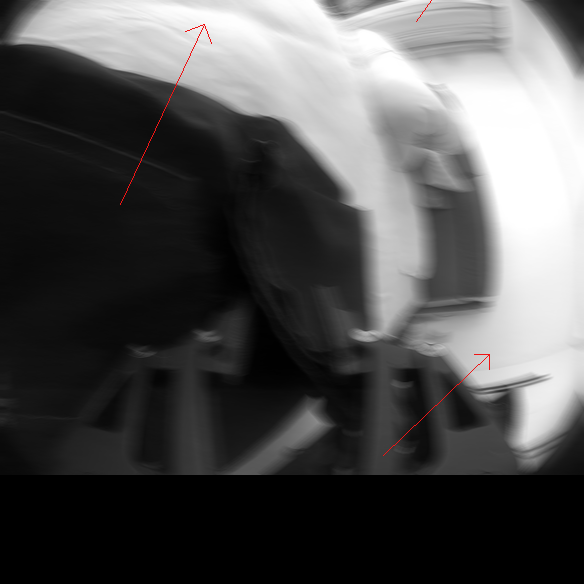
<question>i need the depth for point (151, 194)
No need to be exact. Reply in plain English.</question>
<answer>I'd estimate 4 in.</answer>
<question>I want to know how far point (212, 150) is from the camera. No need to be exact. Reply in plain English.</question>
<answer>Roughly 5 in.</answer>
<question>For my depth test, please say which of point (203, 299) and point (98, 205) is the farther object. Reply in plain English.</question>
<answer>It's point (203, 299).</answer>
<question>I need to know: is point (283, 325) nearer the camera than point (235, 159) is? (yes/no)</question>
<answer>Yes</answer>
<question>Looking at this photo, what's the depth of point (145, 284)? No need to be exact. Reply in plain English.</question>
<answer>Estimated at 4 in.</answer>
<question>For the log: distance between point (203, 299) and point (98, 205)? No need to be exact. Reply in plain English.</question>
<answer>About 3 in.</answer>
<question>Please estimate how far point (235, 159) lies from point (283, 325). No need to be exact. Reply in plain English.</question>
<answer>About 4 in.</answer>
